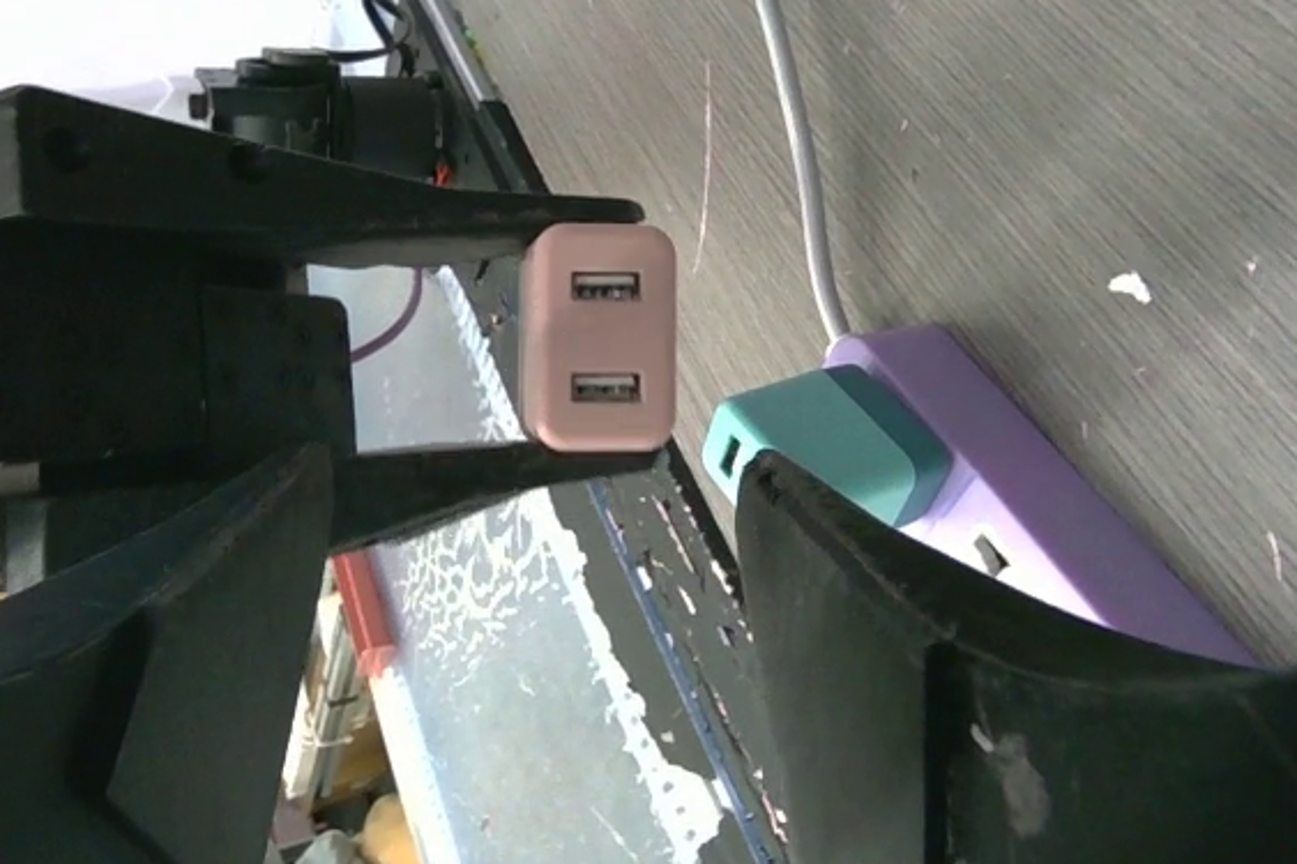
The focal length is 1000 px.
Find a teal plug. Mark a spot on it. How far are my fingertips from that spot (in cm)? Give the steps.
Where the fingertips would meet: pixel (527, 467), depth ≈ 14.9 cm
Teal plug: pixel (828, 415), depth ≈ 24.5 cm
Ahead = object depth − fingertip depth = 24.5 − 14.9 = 9.6 cm
Right of the fingertips ≈ 7.2 cm
Down from the fingertips ≈ -0.1 cm
Distance = √(ahead² + right² + down²) = √(9.6² + 7.2² + (-0.1)²) = 12.0 cm
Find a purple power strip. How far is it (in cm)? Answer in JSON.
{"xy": [1024, 524], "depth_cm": 22.9}
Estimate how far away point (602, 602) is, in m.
0.481
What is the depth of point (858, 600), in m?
0.090
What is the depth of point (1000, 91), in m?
0.258
